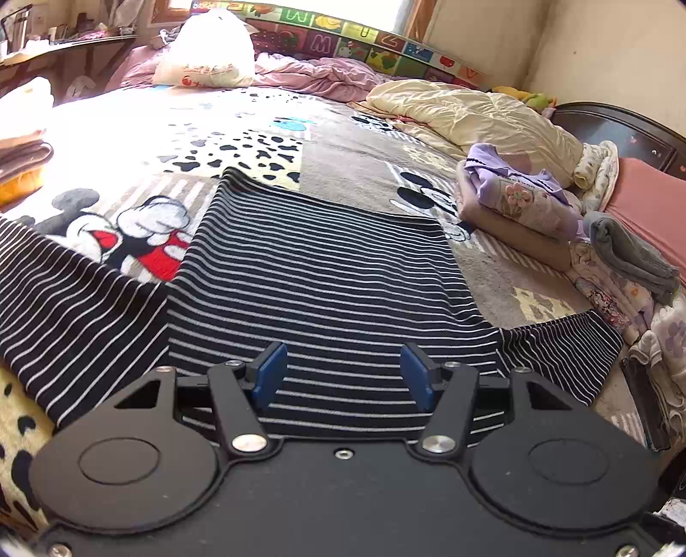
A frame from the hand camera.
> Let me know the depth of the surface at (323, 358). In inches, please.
approximately 8.8 in
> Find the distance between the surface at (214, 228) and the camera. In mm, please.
approximately 284 mm
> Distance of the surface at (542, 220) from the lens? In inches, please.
approximately 17.9 in
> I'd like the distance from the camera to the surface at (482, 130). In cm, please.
approximately 83.8 cm
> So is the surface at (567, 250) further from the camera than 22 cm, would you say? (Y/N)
Y
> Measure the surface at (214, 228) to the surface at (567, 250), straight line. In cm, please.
approximately 56.3 cm
